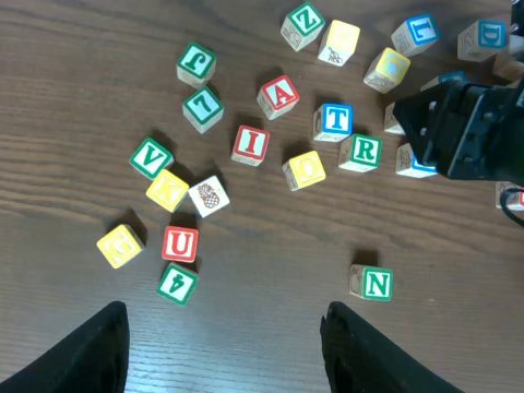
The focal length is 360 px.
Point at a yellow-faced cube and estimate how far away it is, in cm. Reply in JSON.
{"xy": [168, 189], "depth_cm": 33.2}
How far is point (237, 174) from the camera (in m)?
0.37
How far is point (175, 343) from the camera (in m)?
0.35
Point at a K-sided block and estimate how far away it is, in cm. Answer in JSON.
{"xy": [277, 97], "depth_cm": 35.0}
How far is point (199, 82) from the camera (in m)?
0.35
